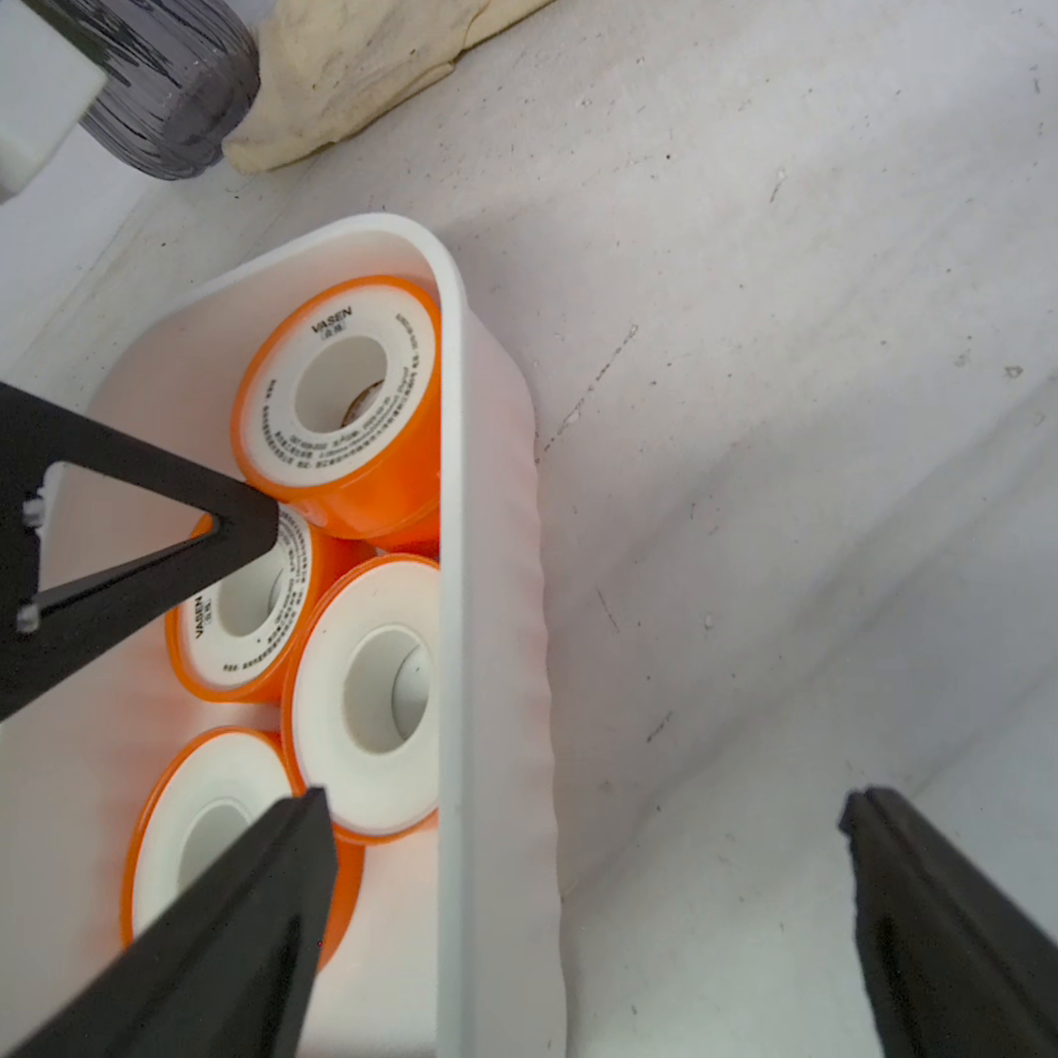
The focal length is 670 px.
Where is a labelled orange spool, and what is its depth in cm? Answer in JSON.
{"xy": [340, 393], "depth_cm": 20.6}
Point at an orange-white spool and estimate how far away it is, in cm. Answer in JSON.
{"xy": [360, 703], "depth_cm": 19.7}
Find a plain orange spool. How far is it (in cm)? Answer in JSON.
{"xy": [333, 554], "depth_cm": 21.6}
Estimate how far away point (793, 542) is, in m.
0.18
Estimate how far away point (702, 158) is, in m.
0.24
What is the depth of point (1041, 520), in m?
0.16
